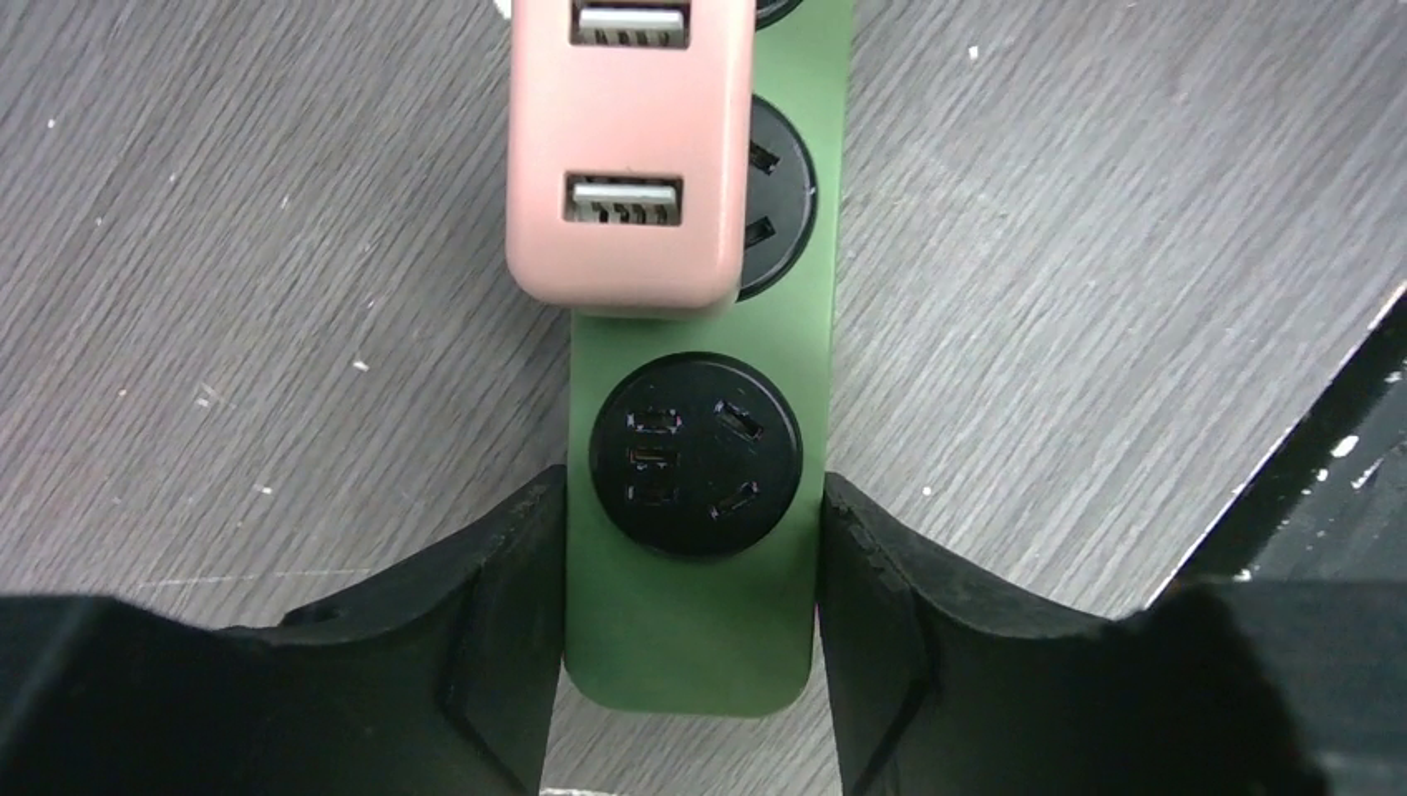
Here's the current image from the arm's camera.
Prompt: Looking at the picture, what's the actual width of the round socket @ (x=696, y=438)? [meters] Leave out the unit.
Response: 0.036

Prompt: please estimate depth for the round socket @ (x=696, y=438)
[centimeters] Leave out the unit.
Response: 12.1

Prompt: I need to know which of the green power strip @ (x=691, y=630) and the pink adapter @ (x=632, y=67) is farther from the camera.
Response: green power strip

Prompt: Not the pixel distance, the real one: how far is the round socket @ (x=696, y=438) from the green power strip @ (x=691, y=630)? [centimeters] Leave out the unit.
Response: 3.6

